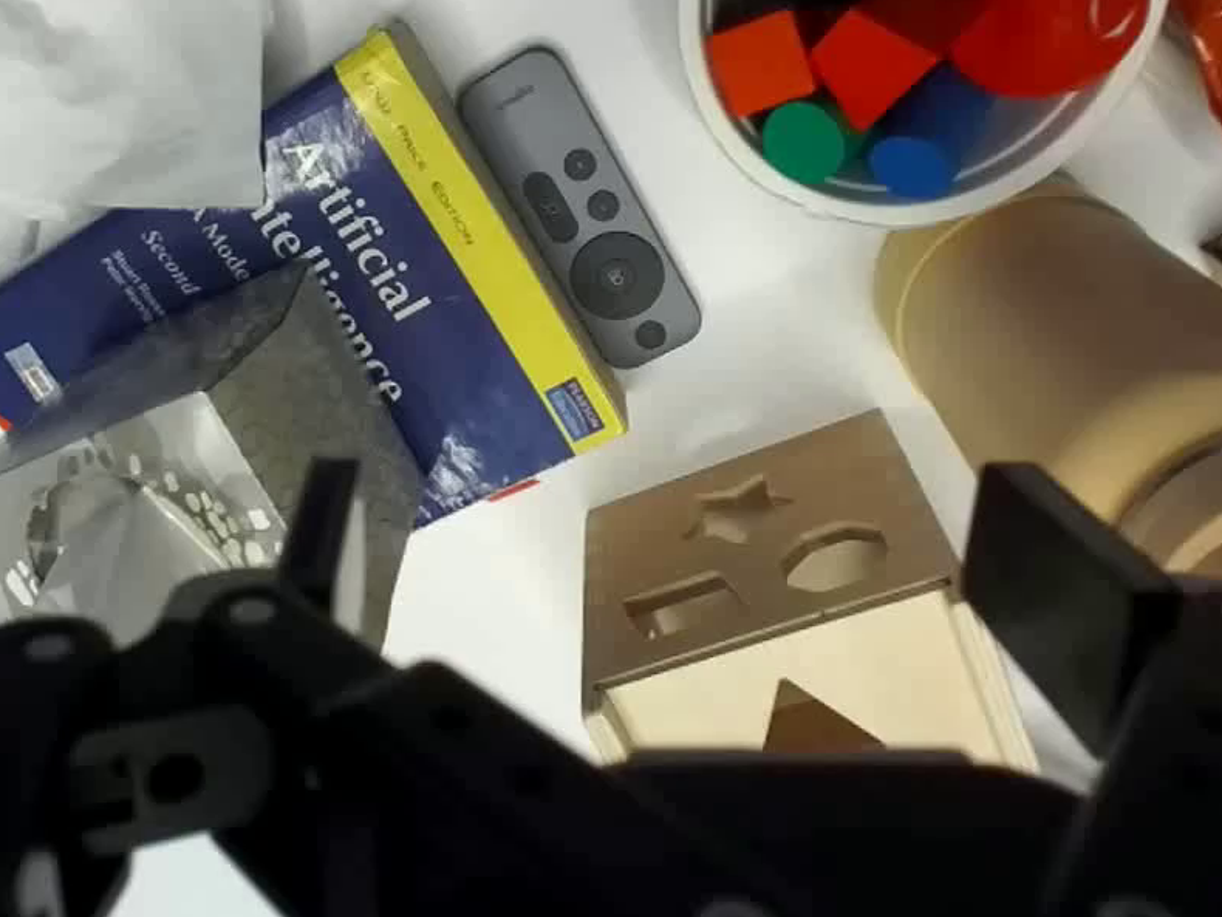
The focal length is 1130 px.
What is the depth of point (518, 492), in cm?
53.1
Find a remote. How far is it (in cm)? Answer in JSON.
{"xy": [582, 207], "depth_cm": 46.7}
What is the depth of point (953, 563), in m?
0.385
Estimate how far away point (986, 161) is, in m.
0.396
